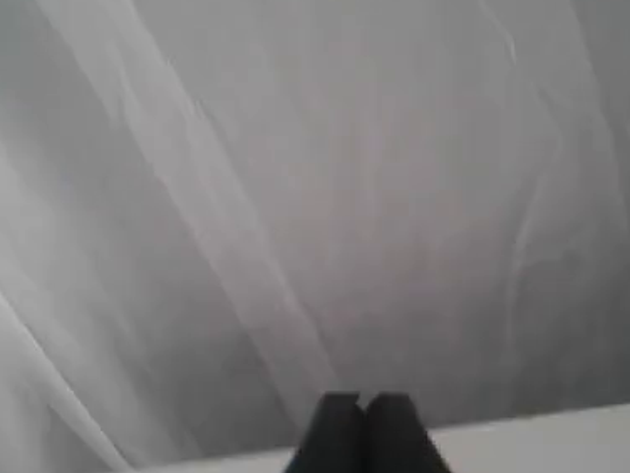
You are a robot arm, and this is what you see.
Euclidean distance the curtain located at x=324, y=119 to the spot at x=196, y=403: 0.342 m
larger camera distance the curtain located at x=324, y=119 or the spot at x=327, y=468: The curtain located at x=324, y=119
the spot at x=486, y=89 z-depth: 0.581 m
